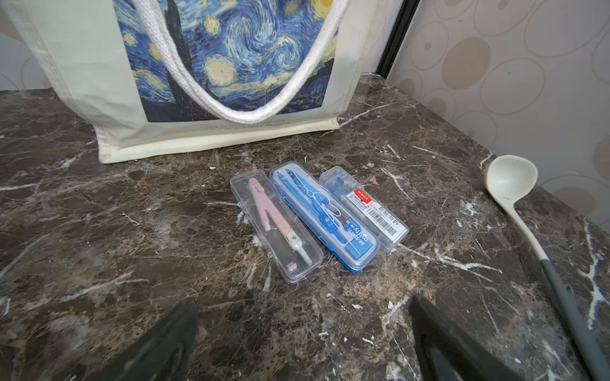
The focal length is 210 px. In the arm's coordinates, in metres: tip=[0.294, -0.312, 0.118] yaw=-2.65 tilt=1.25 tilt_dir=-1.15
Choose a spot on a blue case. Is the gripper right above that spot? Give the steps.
Blue case: at (348, 238)
Where the gripper would land: (275, 355)
Error right in the picture ≈ 0.069 m
Error up in the picture ≈ 0.098 m
Picture right, in the arm's axes = (cos(yaw), sin(yaw)) = (cos(-2.65), sin(-2.65)) = (-0.882, -0.472)
Picture up, in the arm's axes = (-sin(yaw), cos(yaw)) = (0.472, -0.882)
Move = error right · picture right + error up · picture up = 0.069 · (-0.882, -0.472) + 0.098 · (0.472, -0.882) = (-0.015, -0.119) m
New position = tip + move = (0.294, -0.312) + (-0.015, -0.119) = (0.279, -0.431) m
Length of the move = √((-0.015)² + (-0.119)²) = 0.120 m
Lined up (within 0.02 m)? 0.120 ≥ 0.02, so no
